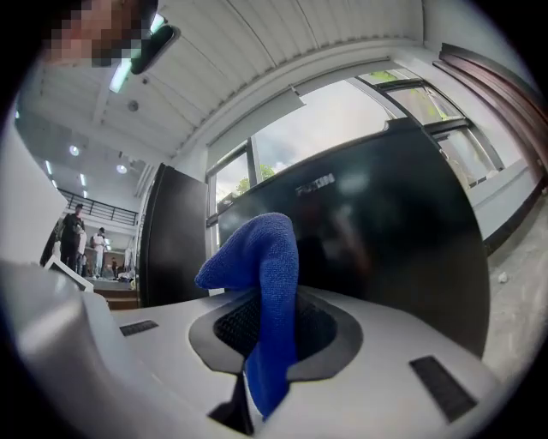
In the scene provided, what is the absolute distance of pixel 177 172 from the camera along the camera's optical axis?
2.483 ft

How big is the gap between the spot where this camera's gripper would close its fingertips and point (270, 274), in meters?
0.03

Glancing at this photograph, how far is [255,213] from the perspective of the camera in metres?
0.20

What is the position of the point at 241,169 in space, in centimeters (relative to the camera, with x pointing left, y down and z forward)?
(46.9, -65.9, 159.4)

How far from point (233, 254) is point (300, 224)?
9.7 cm

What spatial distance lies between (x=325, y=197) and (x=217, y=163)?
6.895ft

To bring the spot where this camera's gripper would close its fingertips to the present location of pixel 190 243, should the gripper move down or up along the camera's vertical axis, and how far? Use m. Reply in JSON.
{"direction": "down", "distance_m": 0.101}

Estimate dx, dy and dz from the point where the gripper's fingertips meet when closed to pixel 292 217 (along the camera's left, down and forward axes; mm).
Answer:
(-26, -56, 64)

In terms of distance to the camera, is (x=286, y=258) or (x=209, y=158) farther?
(x=209, y=158)

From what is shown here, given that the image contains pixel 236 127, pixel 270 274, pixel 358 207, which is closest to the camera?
pixel 270 274

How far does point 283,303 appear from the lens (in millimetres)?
80

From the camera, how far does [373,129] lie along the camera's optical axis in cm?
91.9

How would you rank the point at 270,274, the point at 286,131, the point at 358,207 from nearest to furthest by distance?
the point at 270,274 → the point at 358,207 → the point at 286,131

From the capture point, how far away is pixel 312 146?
1.16 m

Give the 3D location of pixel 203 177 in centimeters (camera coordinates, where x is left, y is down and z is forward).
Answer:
(117.5, -66.0, 182.6)

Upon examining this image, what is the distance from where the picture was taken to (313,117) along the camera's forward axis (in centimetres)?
122.2

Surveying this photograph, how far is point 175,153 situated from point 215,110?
1399 mm

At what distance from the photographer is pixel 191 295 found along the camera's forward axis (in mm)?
617

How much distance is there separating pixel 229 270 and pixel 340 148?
0.19 metres

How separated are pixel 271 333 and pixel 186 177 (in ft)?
3.53

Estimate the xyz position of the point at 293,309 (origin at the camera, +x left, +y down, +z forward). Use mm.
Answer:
(-11, 66, 84)

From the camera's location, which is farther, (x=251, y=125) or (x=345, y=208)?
(x=251, y=125)

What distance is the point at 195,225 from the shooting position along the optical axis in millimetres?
798

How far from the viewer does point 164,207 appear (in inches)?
25.11

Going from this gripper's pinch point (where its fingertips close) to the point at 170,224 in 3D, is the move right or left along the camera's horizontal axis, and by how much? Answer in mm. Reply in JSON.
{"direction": "left", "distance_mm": 637}

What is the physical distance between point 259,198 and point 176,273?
29.60 inches
